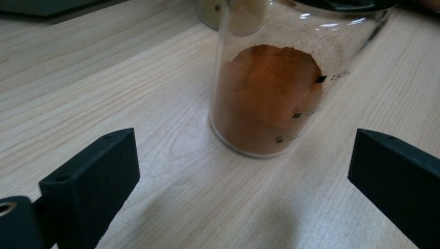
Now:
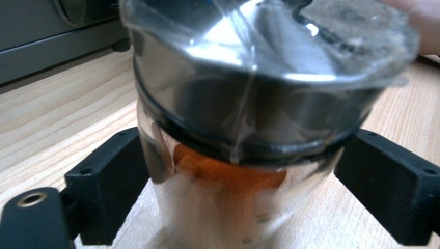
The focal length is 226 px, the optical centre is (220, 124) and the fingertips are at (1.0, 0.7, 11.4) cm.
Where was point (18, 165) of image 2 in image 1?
[83, 80]
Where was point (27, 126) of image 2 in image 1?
[84, 50]
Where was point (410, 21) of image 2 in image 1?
out of view
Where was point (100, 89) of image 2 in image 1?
[141, 25]
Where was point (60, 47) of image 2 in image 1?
out of view
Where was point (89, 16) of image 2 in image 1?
out of view
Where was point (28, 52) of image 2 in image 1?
out of view
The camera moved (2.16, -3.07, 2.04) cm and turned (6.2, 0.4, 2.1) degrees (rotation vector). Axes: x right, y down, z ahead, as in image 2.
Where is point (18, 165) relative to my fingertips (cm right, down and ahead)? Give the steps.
In image 1: (83, 80)
Lens distortion: small
Corrected for the turn = (83, 80) rotated by (-6.2, -0.4, -2.1) degrees = (82, 110)
Shift in x = 82 - 18 = 64 px
Pixels from centre = 82 - 220 = -138 px
Depth = (focal length × move right - pixels from centre × move ahead) / shift = (226 × 2.16 - (-138) × 2.04) / 64 = (488.16 - (-281.52)) / 64 = 769.68 / 64 = 12.0 cm
Right of the camera = (x - centre x) × depth / focal length = (18 - 220) × 12.0 / 226 = -10.7 cm
Down from the camera = (y - centre y) × depth / focal length = (165 - 124) × 12.0 / 226 = 2.2 cm
Offset = (right, down, depth) - fingertips = (-10.7, 2.2, 12.0) - (1.0, 0.7, 11.4) = (-11.7, 1.5, 0.6) cm
Between the fingers? no
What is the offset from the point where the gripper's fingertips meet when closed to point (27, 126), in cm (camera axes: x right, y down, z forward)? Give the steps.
In image 1: (84, 50)
Lens distortion: small
Corrected for the turn = (84, 50) rotated by (-6.2, -0.4, -2.1) degrees = (84, 81)
Shift in x = 84 - 27 = 57 px
Pixels from centre = 84 - 220 = -136 px
Depth = (focal length × move right - pixels from centre × move ahead) / shift = (226 × 2.16 - (-136) × 2.04) / 57 = (488.16 - (-277.44)) / 57 = 765.6 / 57 = 13.4 cm
Right of the camera ≈ -11.6 cm
Down from the camera ≈ 0.1 cm
Offset = (right, down, depth) - fingertips = (-11.6, 0.1, 13.4) - (1.0, 0.7, 11.4) = (-12.6, -0.6, 2.0) cm
Between the fingers? no
